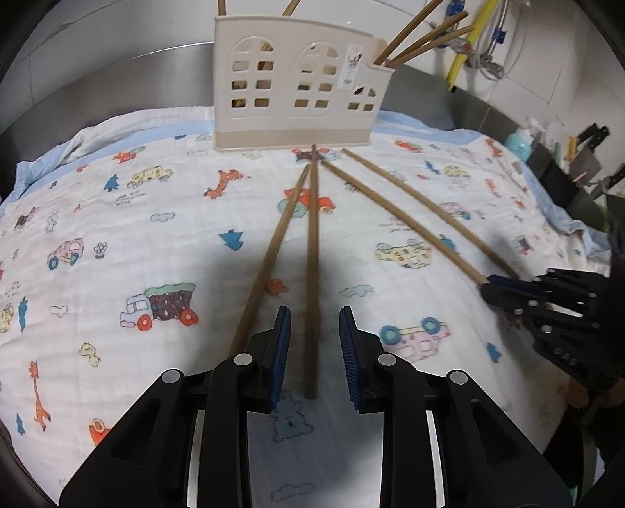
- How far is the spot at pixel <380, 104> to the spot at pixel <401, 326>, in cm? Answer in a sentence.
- Taking depth into account, the spot at pixel <380, 104> and the spot at pixel <401, 326> are 24.5 cm apart.
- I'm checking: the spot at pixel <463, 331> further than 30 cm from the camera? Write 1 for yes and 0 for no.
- 0
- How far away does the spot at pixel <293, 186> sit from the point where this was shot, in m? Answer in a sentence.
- From the lens, the spot at pixel <293, 186> is about 0.201 m away.
